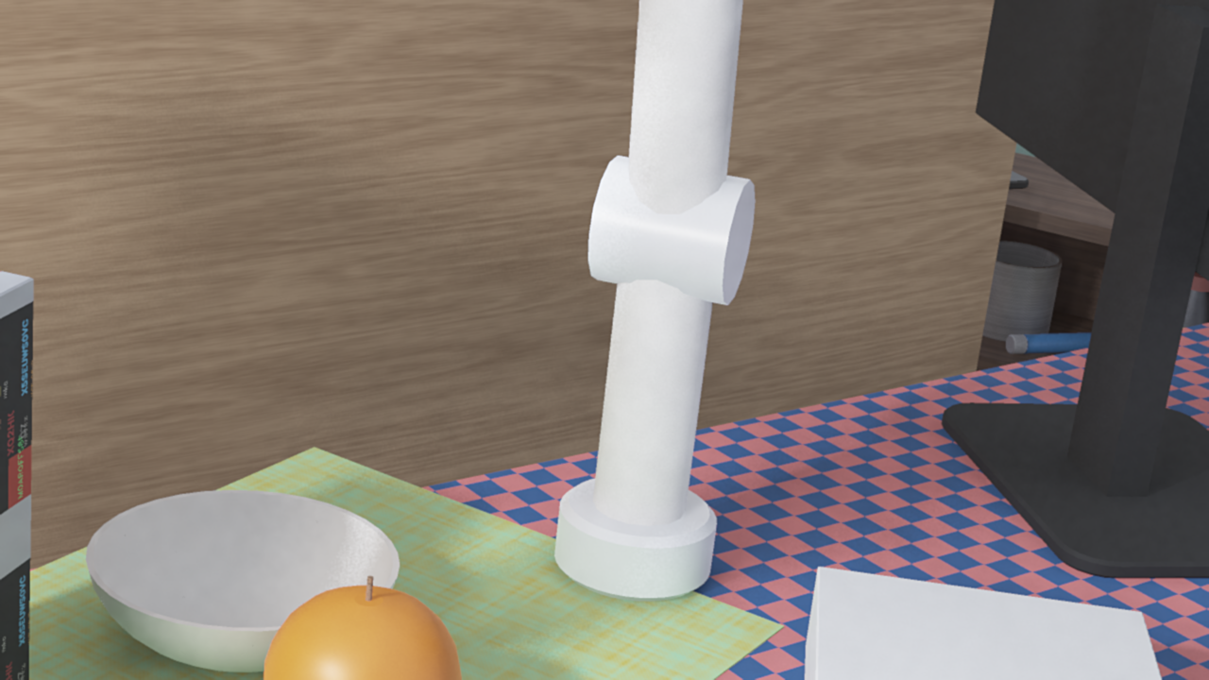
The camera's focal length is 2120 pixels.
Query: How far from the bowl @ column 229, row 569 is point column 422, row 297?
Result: 0.54 metres
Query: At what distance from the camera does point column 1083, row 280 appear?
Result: 2.16 metres
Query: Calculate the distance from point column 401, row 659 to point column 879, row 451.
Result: 0.49 metres
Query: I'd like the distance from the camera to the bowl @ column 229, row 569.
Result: 1.01 metres
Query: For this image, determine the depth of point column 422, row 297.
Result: 1.52 metres
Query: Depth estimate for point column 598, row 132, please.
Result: 1.57 metres
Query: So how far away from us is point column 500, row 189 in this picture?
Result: 1.53 metres
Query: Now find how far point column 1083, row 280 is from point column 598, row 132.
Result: 0.78 metres
